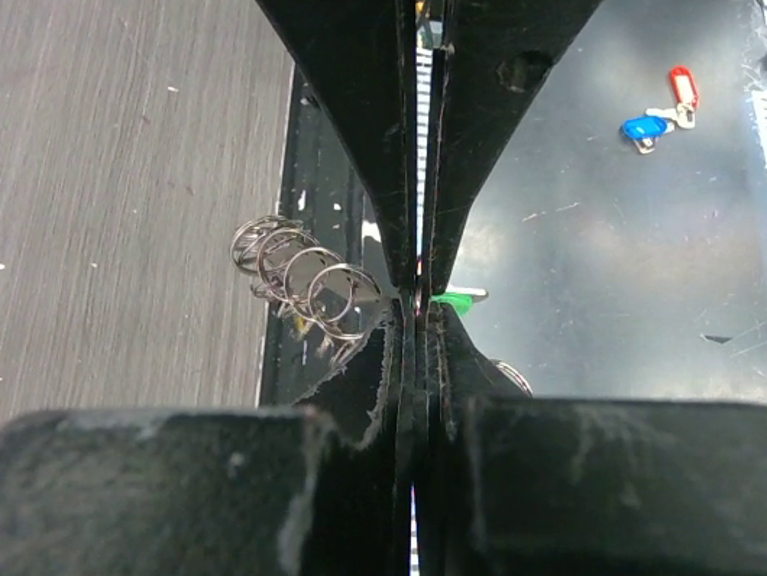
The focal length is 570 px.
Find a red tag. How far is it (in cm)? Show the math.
Location: (680, 77)
Edges: (678, 67), (691, 106)
Size in pixels = √((691 - 678)² + (106 - 67)²) = 41 px
True size ≈ 4.3 cm
Distance = focal length · true size / size in pixels = 570 · 4.3 / 41 = 59.8 cm
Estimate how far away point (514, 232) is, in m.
0.488
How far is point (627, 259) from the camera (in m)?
0.500
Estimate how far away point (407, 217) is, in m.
0.121
